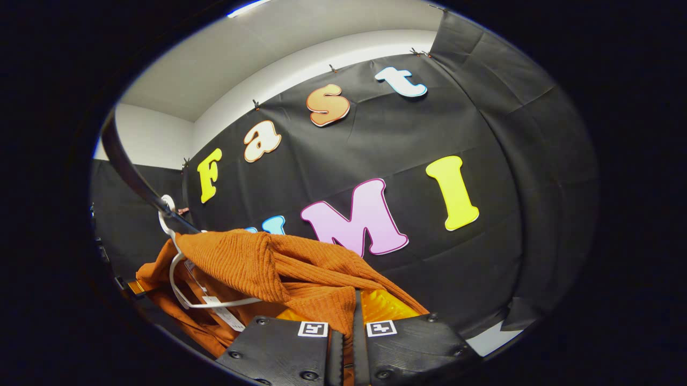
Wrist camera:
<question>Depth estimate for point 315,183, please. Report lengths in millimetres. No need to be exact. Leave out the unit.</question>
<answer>669</answer>
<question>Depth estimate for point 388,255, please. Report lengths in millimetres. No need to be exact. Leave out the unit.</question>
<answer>564</answer>
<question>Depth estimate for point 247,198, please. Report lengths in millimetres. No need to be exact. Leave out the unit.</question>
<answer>736</answer>
